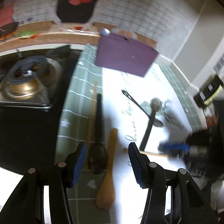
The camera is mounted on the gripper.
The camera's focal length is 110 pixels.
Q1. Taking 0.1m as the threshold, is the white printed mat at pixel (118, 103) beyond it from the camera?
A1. yep

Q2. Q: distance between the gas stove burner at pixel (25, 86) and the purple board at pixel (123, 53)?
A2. 0.270m

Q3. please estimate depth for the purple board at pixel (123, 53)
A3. 0.274m

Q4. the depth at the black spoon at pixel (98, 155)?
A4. 0.164m

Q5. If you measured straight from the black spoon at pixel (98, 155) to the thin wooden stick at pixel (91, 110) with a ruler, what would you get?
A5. 0.089m

